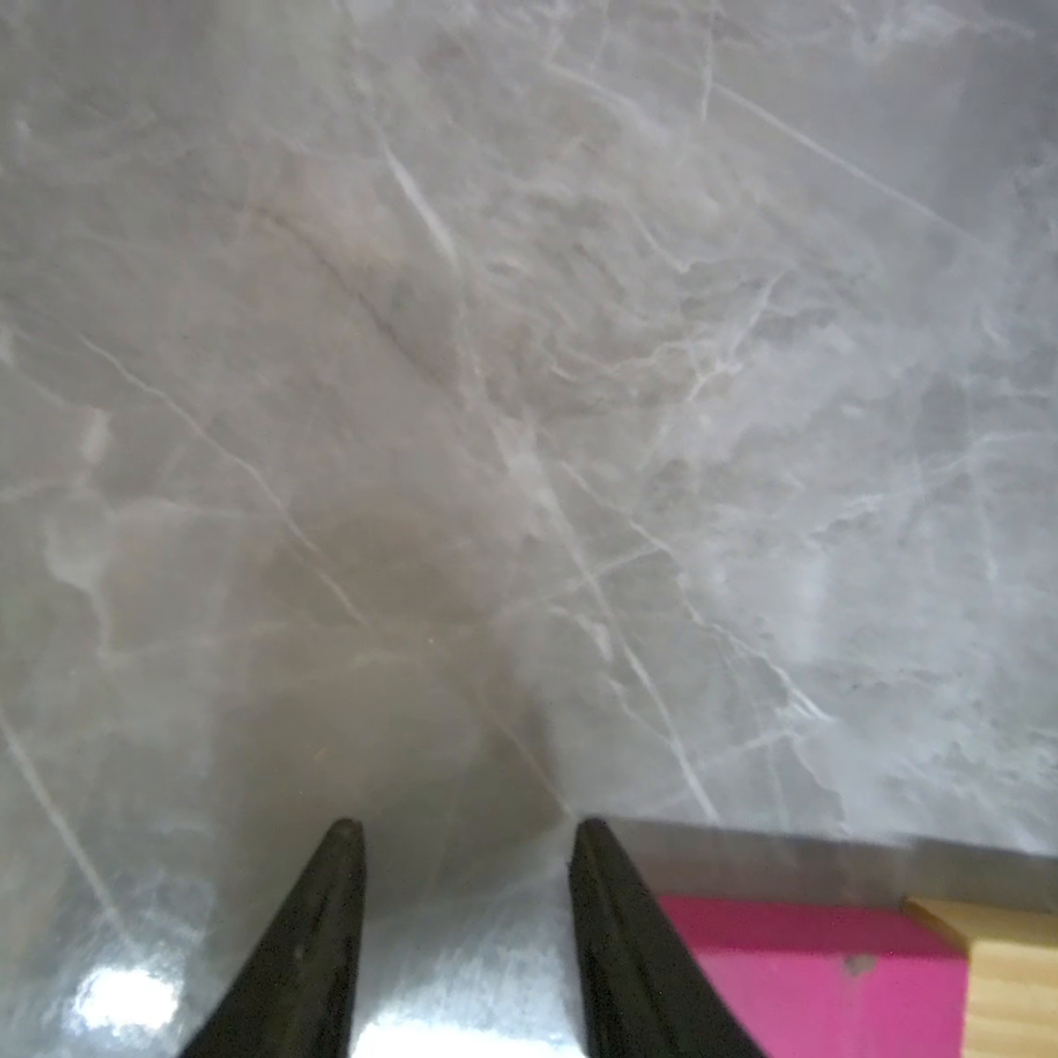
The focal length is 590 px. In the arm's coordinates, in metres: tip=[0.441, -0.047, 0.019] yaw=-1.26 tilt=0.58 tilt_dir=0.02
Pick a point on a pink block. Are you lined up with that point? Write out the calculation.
Pink block: pixel (838, 982)
Going straight down, the gripper lands at: (462, 842)
Error right in the image ≈ 0.059 m
Error up in the image ≈ -0.020 m
Image right, in the arm's axes = (cos(yaw), sin(yaw)) = (cos(-1.26), sin(-1.26)) = (0.306, -0.952)
Image up, in the arm's axes = (-sin(yaw), cos(yaw)) = (0.952, 0.306)
Move = error right × image right + error up × image up = 0.059 × (0.306, -0.952) + (-0.020) × (0.952, 0.306) = (-0.001, -0.062) m
New position = tip + move = (0.441, -0.047) + (-0.001, -0.062) = (0.440, -0.109) m
Length of the move = √((-0.001)² + (-0.062)²) = 0.062 m
Lined up (within 0.02 m)? 0.062 ≥ 0.02, so no
